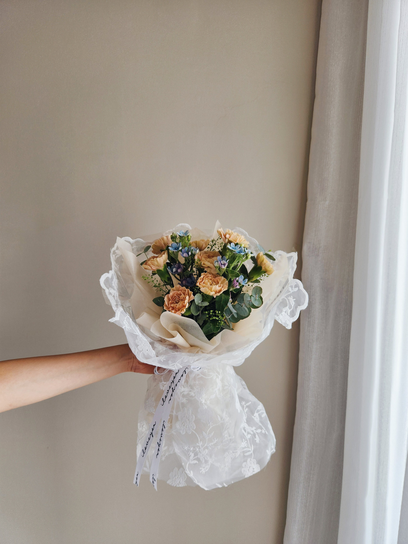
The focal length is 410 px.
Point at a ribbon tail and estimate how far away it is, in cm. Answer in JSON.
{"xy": [164, 425], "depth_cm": 65.9}
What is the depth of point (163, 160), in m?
0.876
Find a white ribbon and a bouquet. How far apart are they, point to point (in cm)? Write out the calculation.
White ribbon: at (160, 424), depth: about 66.1 cm
Bouquet: at (201, 346), depth: about 62.6 cm
Gap across the image: about 14.8 cm
Depth gap = 66.1 - 62.6 = 3.5 cm
Distance = sqrt(gap across the image^2 + depth gap^2) = sqrt(14.8^2 + 3.5^2) = 15.2 cm
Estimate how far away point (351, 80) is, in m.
0.797
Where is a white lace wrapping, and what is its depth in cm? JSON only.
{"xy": [205, 394], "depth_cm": 66.6}
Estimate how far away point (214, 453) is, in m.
0.667
